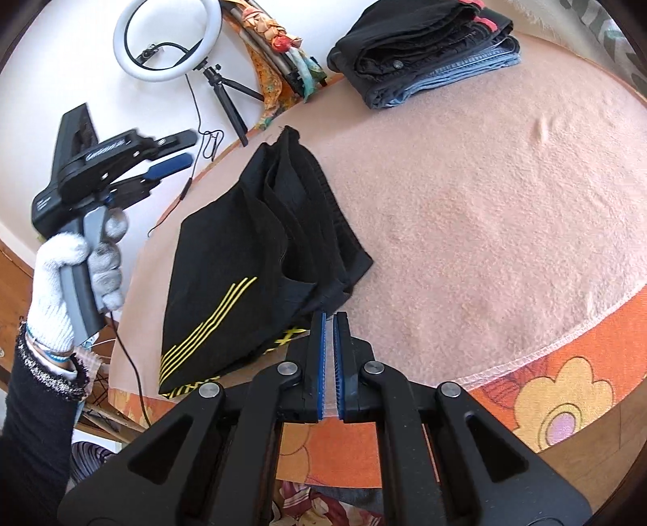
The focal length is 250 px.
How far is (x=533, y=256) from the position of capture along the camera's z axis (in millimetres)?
103

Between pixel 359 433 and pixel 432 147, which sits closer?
pixel 359 433

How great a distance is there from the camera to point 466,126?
0.176 metres

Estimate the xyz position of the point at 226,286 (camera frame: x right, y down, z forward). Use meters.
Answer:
(-0.087, 0.026, 0.211)

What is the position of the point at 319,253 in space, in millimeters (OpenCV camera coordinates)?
(-3, -3, 164)

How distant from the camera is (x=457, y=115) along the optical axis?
18.8 centimetres

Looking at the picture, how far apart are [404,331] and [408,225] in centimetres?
7.2

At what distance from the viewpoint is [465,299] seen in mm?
117

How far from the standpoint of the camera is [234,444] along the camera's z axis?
0.044m

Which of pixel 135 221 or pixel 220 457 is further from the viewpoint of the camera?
pixel 135 221

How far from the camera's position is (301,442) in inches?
4.87

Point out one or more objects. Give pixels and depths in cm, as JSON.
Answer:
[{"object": "folded clothes", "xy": [424, 52], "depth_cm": 17.3}, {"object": "pink blanket", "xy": [505, 194], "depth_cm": 12.9}]

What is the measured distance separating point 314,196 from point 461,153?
0.417 feet

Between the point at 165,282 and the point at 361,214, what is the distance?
369 mm

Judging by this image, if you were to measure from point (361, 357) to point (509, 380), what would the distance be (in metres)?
0.079

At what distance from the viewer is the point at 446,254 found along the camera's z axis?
0.136m

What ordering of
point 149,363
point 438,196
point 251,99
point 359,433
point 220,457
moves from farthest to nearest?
point 251,99 > point 149,363 > point 438,196 > point 359,433 > point 220,457

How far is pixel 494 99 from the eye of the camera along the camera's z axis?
17.1cm
